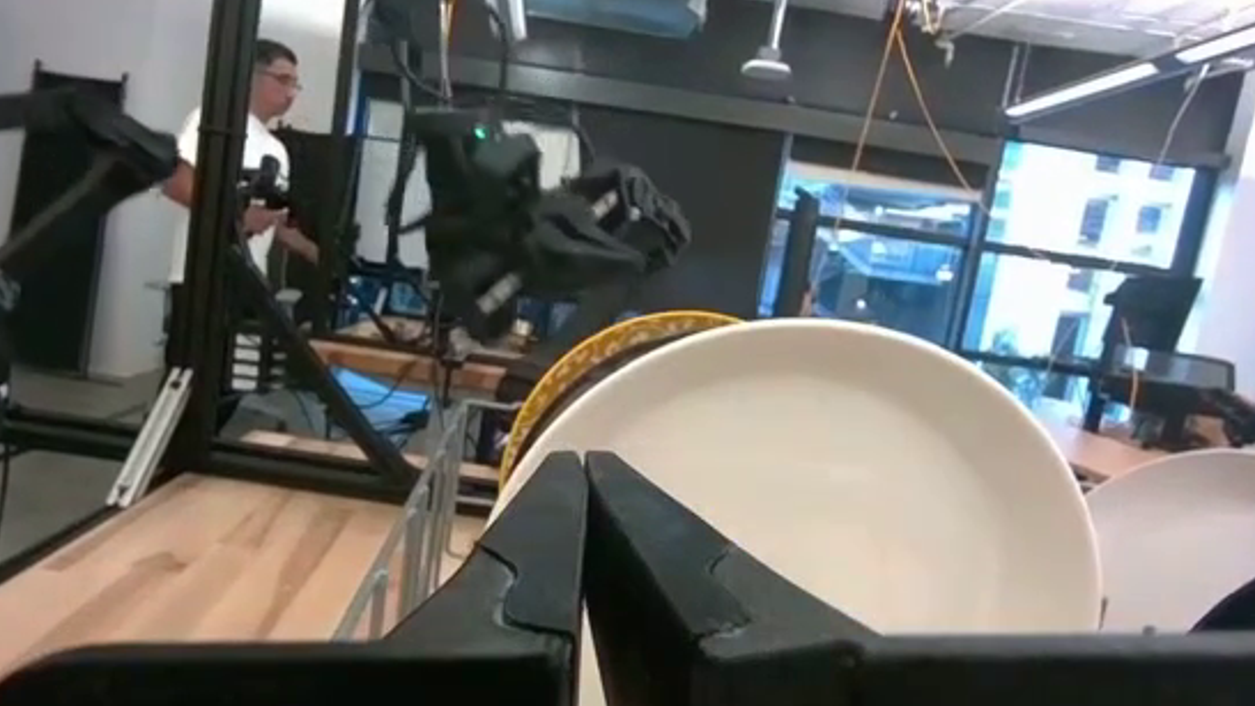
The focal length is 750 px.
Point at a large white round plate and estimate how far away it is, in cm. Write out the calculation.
Location: (828, 435)
Endpoints: (589, 390), (1095, 545)
Span in the image = √((1095 - 589)² + (545 - 390)²) = 529 px
Physical span ≈ 18.4 cm
Distance from the camera = focal length · physical span / span in the image = 750 · 18.4 / 529 = 26.1 cm
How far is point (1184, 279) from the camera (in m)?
3.410
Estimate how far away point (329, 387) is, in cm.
75.9
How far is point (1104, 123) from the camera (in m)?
4.310
